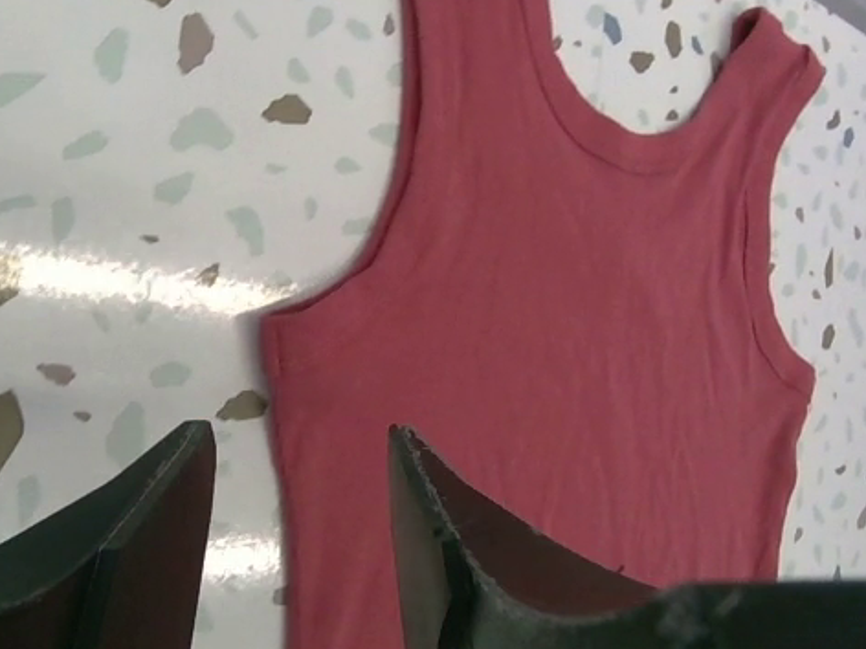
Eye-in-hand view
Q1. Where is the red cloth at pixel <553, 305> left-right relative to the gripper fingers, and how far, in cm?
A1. Right: 10.9 centimeters.

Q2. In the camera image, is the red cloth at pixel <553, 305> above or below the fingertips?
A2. Above.

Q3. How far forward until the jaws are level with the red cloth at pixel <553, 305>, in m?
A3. 0.144 meters.

